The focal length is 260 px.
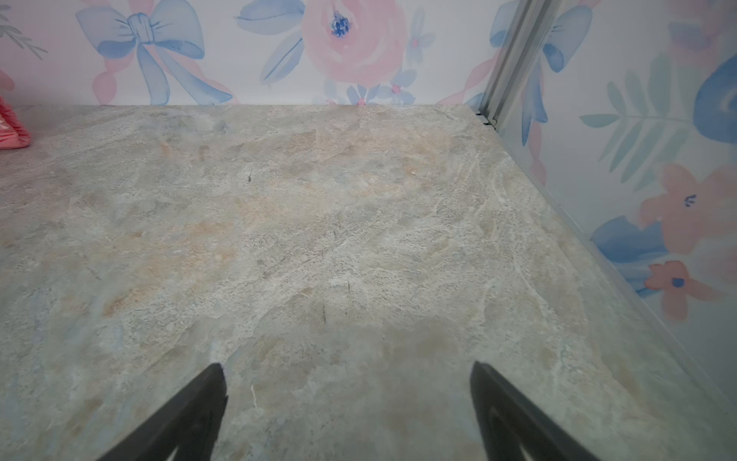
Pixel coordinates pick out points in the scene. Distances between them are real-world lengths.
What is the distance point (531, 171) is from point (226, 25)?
0.459 metres

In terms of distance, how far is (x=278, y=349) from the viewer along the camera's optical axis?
163 mm

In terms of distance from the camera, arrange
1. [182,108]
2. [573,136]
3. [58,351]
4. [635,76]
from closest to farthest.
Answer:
[58,351] < [635,76] < [573,136] < [182,108]

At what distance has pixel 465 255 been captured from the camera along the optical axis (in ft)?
0.711

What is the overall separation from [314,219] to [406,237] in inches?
3.30

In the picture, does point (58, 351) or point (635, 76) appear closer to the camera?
point (58, 351)

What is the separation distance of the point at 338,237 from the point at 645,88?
1.032 ft

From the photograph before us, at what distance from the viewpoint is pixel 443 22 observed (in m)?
0.355

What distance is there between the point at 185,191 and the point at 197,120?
13.6 cm

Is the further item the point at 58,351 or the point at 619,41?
the point at 619,41

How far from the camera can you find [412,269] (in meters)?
0.206

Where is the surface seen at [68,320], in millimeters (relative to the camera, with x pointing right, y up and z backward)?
(-186, -56, -169)

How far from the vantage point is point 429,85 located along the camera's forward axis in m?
0.408

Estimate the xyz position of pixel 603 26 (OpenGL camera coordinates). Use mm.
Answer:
(268, 202, -276)

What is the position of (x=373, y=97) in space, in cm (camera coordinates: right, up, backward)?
(3.3, 19.7, -41.1)

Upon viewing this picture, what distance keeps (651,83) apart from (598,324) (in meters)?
0.219

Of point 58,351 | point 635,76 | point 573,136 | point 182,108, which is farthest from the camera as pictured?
point 182,108

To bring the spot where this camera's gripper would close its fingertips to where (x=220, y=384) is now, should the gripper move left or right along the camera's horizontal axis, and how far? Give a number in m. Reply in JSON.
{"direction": "left", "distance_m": 0.046}

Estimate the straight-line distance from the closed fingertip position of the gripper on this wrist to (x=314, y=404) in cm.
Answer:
6.9

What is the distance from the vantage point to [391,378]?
0.512ft

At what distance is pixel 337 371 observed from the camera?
0.514 feet

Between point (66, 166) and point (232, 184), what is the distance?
0.177 m

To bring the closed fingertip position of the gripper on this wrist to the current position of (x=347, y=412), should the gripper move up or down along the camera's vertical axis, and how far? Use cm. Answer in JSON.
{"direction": "down", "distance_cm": 4.5}

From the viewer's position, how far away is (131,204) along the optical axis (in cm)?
23.7

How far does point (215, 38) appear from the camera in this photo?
0.341 m

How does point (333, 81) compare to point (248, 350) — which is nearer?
point (248, 350)

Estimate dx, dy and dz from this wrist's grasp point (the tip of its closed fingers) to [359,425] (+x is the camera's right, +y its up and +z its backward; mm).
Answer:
(5, -50, -47)
